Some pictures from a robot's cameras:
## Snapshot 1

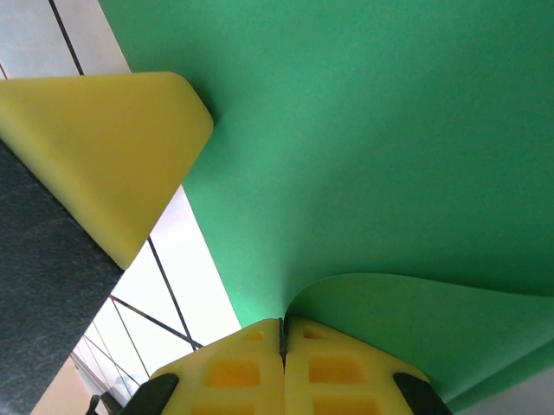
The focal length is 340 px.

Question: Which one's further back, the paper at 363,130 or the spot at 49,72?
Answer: spot at 49,72

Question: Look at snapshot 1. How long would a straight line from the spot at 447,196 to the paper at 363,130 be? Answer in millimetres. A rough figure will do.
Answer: 18

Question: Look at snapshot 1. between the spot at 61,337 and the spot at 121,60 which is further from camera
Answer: spot at 121,60

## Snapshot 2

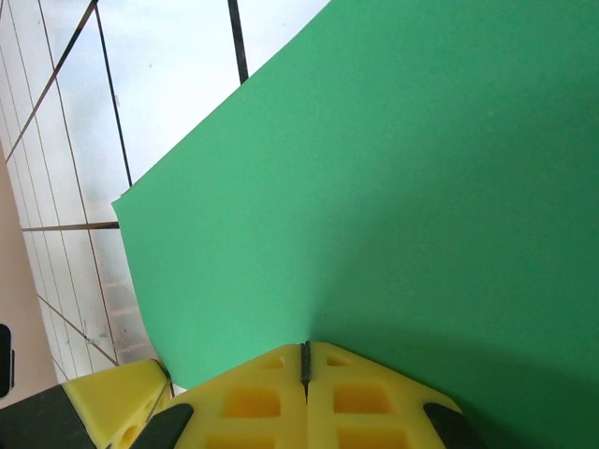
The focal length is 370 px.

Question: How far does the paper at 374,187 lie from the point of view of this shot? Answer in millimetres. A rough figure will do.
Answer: 72

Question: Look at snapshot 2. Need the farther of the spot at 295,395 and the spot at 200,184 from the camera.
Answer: spot at 200,184

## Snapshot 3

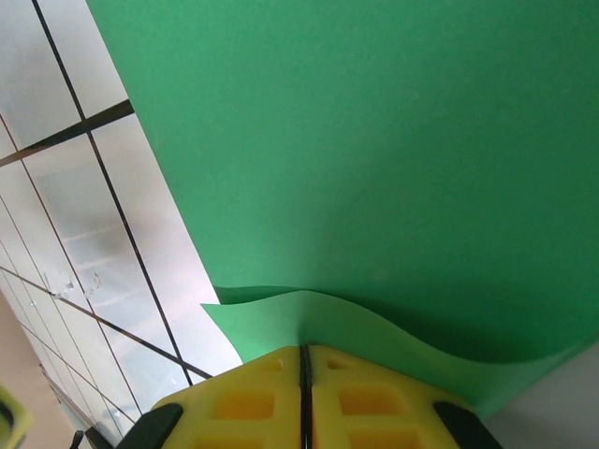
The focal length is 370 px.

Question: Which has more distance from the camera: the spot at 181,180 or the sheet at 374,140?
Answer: spot at 181,180

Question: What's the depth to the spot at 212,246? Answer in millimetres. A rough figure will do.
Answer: 103

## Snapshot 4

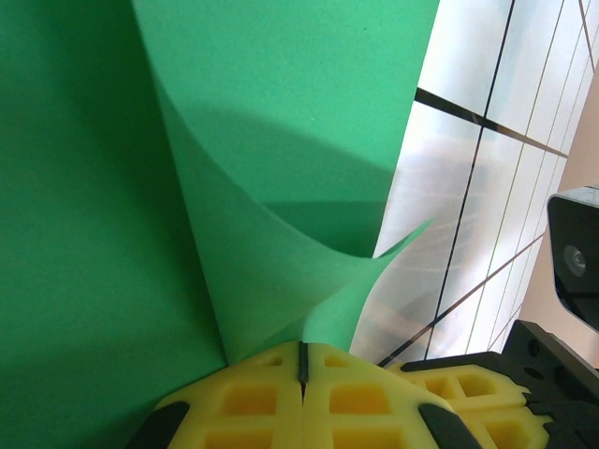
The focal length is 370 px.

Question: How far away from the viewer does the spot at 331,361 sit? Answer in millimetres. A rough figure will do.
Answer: 81

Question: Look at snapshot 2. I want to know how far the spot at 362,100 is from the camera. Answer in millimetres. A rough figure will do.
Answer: 70

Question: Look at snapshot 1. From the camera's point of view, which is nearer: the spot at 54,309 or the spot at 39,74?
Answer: spot at 54,309

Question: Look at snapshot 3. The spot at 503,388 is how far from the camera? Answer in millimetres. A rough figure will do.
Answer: 62

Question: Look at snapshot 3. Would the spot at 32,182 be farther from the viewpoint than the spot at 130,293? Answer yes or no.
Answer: yes

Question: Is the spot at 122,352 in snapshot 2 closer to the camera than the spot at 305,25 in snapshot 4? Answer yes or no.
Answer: no

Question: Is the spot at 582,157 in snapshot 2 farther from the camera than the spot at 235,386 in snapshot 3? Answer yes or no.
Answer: no

